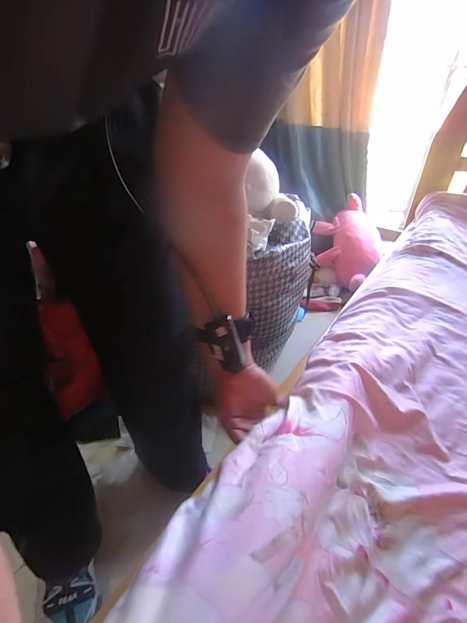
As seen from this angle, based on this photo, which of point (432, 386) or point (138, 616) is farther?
point (432, 386)

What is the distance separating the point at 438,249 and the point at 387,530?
960 millimetres

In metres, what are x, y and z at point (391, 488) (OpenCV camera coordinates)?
(0.236, 0.264, 0.520)

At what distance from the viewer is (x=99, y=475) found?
910mm

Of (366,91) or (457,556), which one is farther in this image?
(366,91)

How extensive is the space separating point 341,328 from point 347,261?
86.6 cm

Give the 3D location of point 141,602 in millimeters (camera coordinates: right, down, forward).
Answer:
(-65, 206, 244)

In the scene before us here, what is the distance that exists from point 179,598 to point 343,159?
1.748 meters

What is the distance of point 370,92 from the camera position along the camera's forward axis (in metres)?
1.487

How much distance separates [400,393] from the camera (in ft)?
2.136

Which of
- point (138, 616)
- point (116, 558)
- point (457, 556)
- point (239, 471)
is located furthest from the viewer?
point (116, 558)

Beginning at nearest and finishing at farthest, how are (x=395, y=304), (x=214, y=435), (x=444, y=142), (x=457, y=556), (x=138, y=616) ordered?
1. (x=138, y=616)
2. (x=457, y=556)
3. (x=395, y=304)
4. (x=214, y=435)
5. (x=444, y=142)

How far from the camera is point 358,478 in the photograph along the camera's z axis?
19.63 inches

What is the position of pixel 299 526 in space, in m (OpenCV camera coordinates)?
(0.064, 0.209, 0.337)

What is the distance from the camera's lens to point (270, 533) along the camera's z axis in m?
0.314

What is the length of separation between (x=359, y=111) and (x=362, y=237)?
1.721ft

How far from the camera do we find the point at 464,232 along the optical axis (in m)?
1.276

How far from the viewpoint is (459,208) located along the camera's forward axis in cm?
138.1

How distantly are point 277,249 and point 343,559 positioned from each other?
631 mm

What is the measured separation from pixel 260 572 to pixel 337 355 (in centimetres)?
45.2

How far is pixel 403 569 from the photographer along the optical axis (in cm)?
44.7

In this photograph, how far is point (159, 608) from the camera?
24.4 centimetres

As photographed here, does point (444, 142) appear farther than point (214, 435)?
Yes
